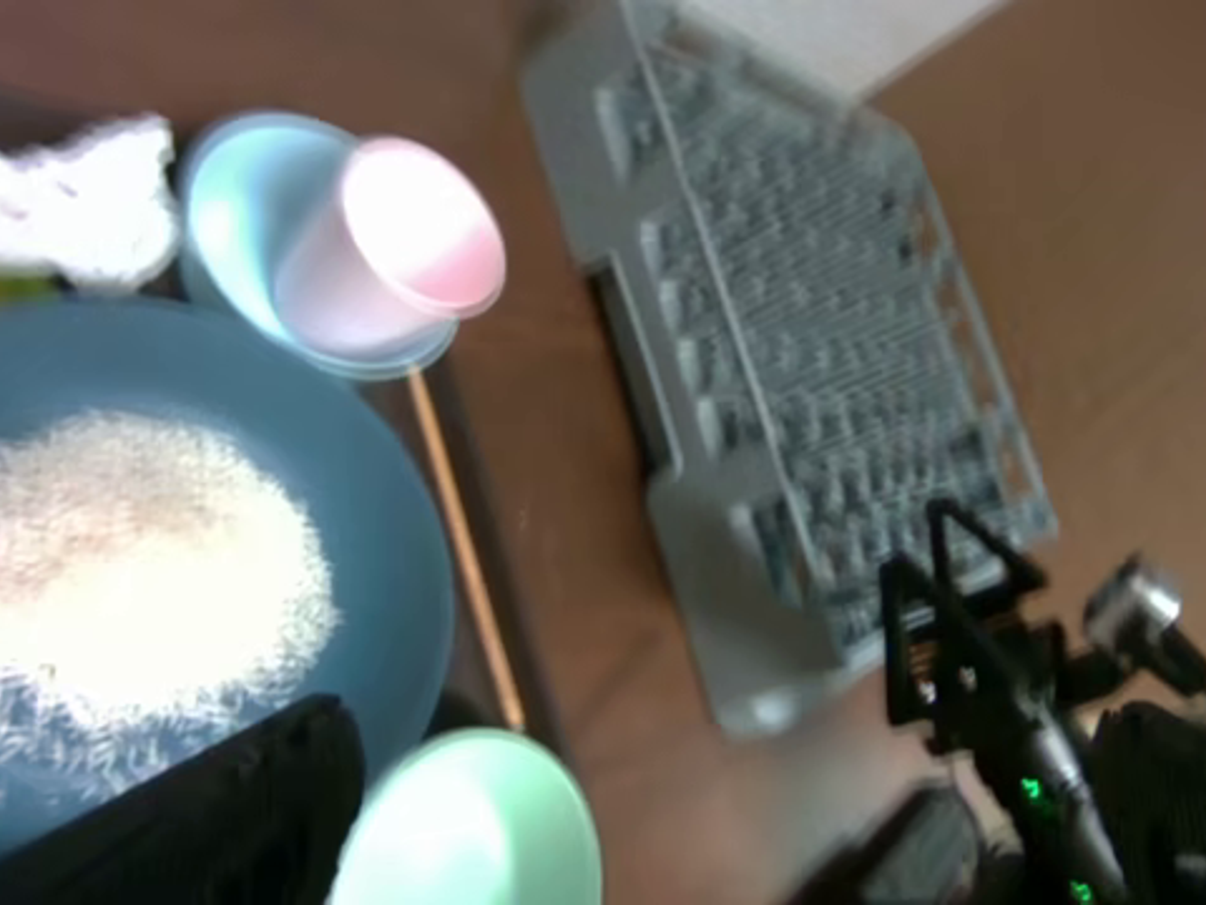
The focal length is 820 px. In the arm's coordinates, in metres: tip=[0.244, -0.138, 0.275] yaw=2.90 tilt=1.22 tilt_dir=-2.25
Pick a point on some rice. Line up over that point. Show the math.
Rice: at (126, 612)
Going straight down, the gripper lands at: (31, 871)
Error right in the picture ~ -0.004 m
Error up in the picture ~ 0.082 m
Picture right, in the arm's axes = (cos(yaw), sin(yaw)) = (cos(2.90), sin(2.90)) = (-0.971, 0.239)
Picture up, in the arm's axes = (-sin(yaw), cos(yaw)) = (-0.239, -0.971)
Move = error right * picture right + error up * picture up = -0.004 * (-0.971, 0.239) + 0.082 * (-0.239, -0.971) = (-0.016, -0.081) m
Goal = tip + move = (0.244, -0.138) + (-0.016, -0.081) = (0.228, -0.219) m
Distance to move = sqrt((-0.016)**2 + (-0.081)**2) = 0.083 m
Lined up before the move (within 0.02 m)? 0.083 >= 0.02, so no
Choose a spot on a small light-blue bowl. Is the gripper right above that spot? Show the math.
Small light-blue bowl: at (260, 172)
Going straight down, the gripper lands at: (31, 871)
Error right in the picture ~ -0.029 m, ignoring height (the point only appears right of the landing spot because of the viewpoint)
Error up in the picture ~ 0.273 m
Picture right, in the arm's axes = (cos(yaw), sin(yaw)) = (cos(2.90), sin(2.90)) = (-0.971, 0.239)
Picture up, in the arm's axes = (-sin(yaw), cos(yaw)) = (-0.239, -0.971)
Move = error right * picture right + error up * picture up = -0.029 * (-0.971, 0.239) + 0.273 * (-0.239, -0.971) = (-0.037, -0.272) m
Goal = tip + move = (0.244, -0.138) + (-0.037, -0.272) = (0.207, -0.410) m
Distance to move = sqrt((-0.037)**2 + (-0.272)**2) = 0.275 m
Lined up (within 0.02 m)? 0.275 >= 0.02, so no
